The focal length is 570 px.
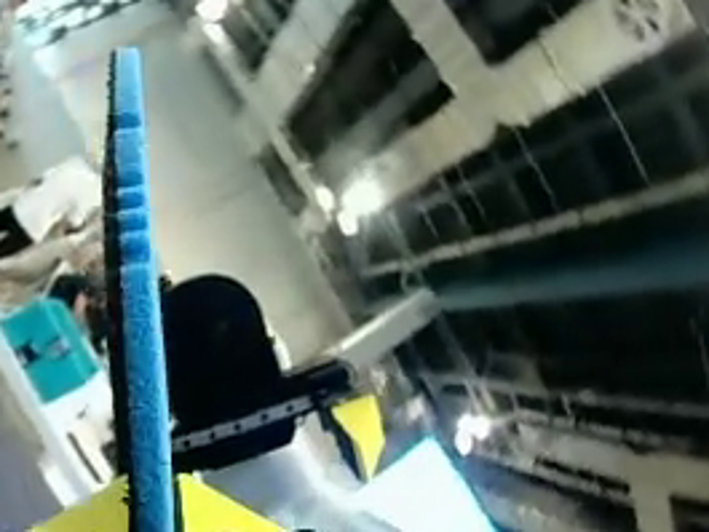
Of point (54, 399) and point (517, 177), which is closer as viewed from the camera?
point (54, 399)

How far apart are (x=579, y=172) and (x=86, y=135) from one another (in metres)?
5.913

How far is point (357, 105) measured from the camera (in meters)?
6.571

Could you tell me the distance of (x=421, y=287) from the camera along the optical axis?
24.044 feet

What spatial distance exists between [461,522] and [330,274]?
5.752 m

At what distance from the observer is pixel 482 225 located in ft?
20.151

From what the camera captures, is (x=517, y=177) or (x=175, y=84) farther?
(x=175, y=84)

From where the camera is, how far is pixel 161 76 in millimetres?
7026

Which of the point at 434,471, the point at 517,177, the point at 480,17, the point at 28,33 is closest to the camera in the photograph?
the point at 434,471

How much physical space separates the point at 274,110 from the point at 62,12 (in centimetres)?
326.4

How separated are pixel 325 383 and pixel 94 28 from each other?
8.029 metres

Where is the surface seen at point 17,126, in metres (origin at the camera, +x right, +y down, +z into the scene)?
(-4.237, -1.853, 6.184)

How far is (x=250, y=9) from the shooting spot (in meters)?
7.003

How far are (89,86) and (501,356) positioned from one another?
636.4cm

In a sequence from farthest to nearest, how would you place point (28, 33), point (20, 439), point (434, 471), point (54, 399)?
point (28, 33) → point (434, 471) → point (54, 399) → point (20, 439)

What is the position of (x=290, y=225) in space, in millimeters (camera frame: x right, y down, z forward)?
(-867, -541, 7649)

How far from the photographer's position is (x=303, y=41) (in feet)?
21.160

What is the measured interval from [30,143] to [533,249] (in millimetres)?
6171

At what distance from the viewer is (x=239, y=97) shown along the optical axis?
7478 mm

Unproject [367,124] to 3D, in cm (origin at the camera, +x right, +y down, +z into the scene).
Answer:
(20.7, -163.5, 652.8)

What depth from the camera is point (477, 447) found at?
7.517m

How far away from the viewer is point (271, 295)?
7.502 meters

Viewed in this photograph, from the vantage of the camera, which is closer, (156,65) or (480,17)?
(480,17)
